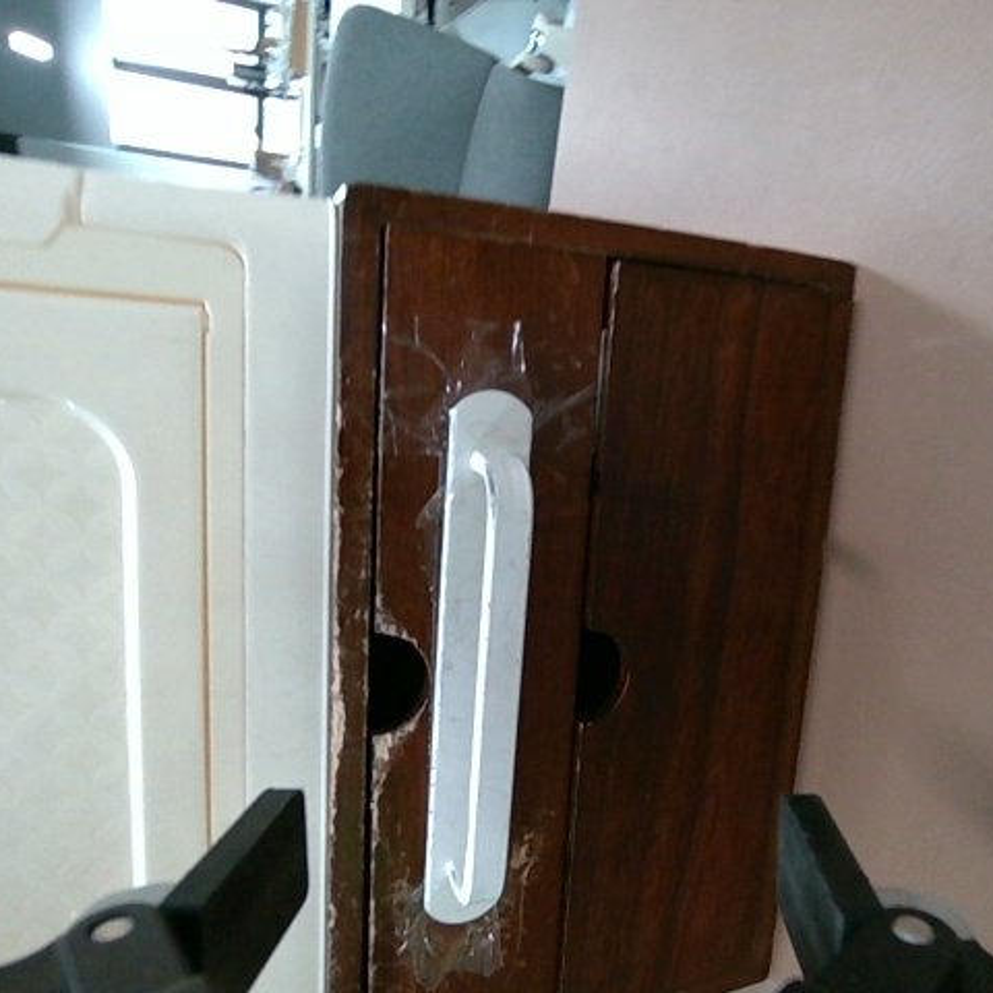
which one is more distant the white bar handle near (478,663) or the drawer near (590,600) drawer
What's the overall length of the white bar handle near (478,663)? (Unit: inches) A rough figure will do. 8
